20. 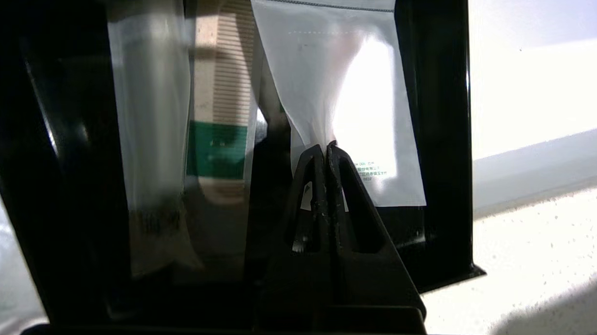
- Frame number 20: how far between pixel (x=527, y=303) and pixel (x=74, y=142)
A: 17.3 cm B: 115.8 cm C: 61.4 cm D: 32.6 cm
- D
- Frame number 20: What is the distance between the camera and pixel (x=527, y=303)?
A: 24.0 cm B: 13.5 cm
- A
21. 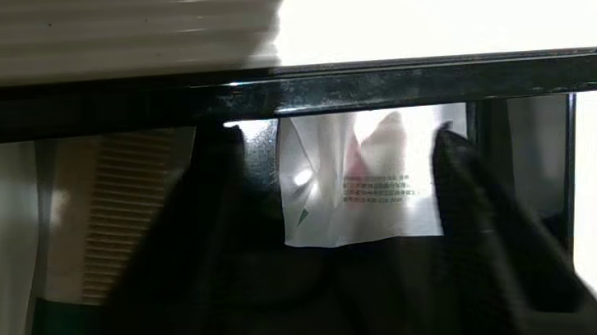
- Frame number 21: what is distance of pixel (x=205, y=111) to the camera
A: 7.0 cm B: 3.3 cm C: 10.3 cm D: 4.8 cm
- C
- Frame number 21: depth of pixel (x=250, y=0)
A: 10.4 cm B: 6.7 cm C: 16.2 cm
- A
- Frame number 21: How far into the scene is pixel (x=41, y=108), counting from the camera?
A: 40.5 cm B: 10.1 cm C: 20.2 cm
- B
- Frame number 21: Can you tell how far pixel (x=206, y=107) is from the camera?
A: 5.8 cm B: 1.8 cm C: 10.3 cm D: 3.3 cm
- C
